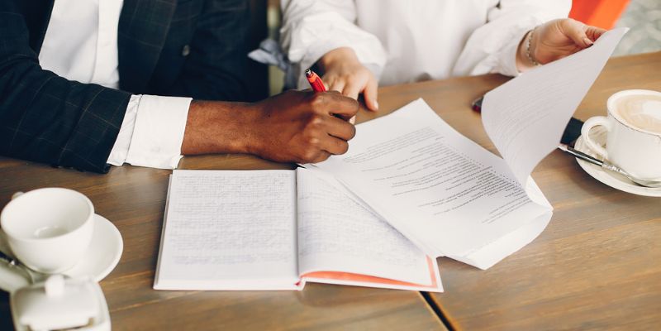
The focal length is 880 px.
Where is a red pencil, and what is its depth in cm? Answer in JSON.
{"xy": [320, 87], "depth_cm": 109.4}
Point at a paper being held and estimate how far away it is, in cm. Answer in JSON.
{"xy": [541, 105], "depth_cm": 103.0}
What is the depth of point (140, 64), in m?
1.339
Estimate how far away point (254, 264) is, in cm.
91.4
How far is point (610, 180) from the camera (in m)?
1.051
